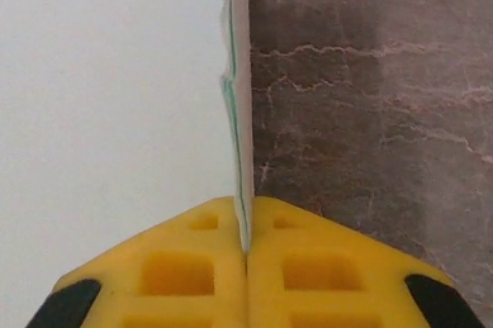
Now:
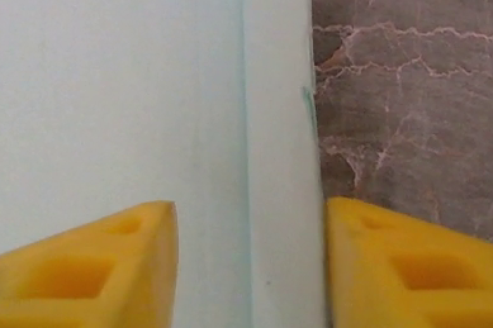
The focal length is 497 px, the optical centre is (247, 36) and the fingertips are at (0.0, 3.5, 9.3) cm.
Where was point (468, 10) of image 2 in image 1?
[322, 27]
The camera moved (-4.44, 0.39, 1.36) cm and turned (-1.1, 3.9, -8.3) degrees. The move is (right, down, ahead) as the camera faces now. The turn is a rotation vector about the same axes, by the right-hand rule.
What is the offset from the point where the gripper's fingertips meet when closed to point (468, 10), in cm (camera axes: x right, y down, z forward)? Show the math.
Match in image 1: (322, 27)
Lens distortion: small
Corrected for the turn = (322, 27) rotated by (1.1, -3.9, 8.3) degrees = (289, 26)
Shift in x = 289 - 468 = -179 px
Pixels from centre = 289 - 247 = 42 px
Depth = (focal length * move right - pixels from centre * move ahead) / shift = (497 * (-4.44) - 42 * 1.36) / (-179) = (-2206.68 - 57.12) / (-179) = -2263.8 / (-179) = 12.6 cm
Right of the camera = (x - centre x) * depth / focal length = (468 - 247) * 12.6 / 497 = 5.6 cm
Down from the camera = (y - centre y) * depth / focal length = (10 - 36) * 12.6 / 497 = -0.7 cm
From the fingertips = (right, down, depth) - fingertips = (5.6, -0.7, 12.6) - (0.0, 3.5, 9.3) = (5.6, -4.2, 3.3) cm
Is that point where the fingertips would close? no
